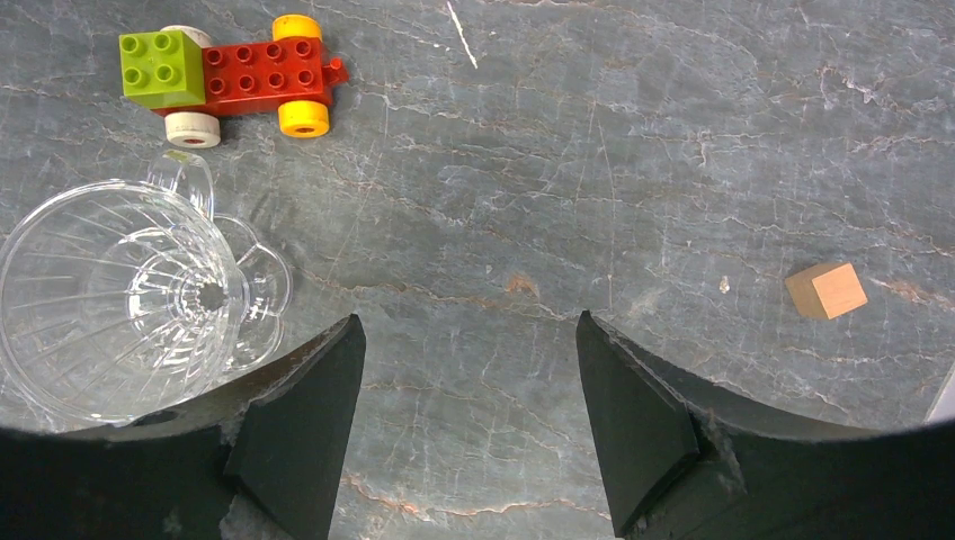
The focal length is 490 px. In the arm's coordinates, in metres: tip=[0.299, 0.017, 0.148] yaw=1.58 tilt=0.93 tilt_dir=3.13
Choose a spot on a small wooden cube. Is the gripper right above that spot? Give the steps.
Small wooden cube: at (827, 293)
Spot straight below the gripper: (464, 310)
Offset right in the picture ~ 0.203 m
Offset up in the picture ~ 0.010 m
Picture right, in the arm's axes = (cos(yaw), sin(yaw)) = (cos(1.58), sin(1.58)) = (-0.009, 1.000)
Picture up, in the arm's axes = (-sin(yaw), cos(yaw)) = (-1.000, -0.009)
Move = offset right * picture right + offset up * picture up = 0.203 * (-0.009, 1.000) + 0.010 * (-1.000, -0.009) = (-0.012, 0.203) m
New position = tip + move = (0.299, 0.017) + (-0.012, 0.203) = (0.287, 0.220) m
Distance to move = sqrt((-0.012)**2 + 0.203**2) = 0.203 m
Lined up (within 0.02 m)? 0.203 >= 0.02, so no
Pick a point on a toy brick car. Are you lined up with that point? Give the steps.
Toy brick car: at (197, 81)
Spot straight below the gripper: (464, 310)
Offset right in the picture ~ -0.142 m
Offset up in the picture ~ 0.122 m
Picture right, in the arm's axes = (cos(yaw), sin(yaw)) = (cos(1.58), sin(1.58)) = (-0.009, 1.000)
Picture up, in the arm's axes = (-sin(yaw), cos(yaw)) = (-1.000, -0.009)
Move = offset right * picture right + offset up * picture up = -0.142 * (-0.009, 1.000) + 0.122 * (-1.000, -0.009) = (-0.121, -0.143) m
New position = tip + move = (0.299, 0.017) + (-0.121, -0.143) = (0.178, -0.126) m
Distance to move = sqrt((-0.121)**2 + (-0.143)**2) = 0.187 m
Lined up (within 0.02 m)? 0.187 >= 0.02, so no
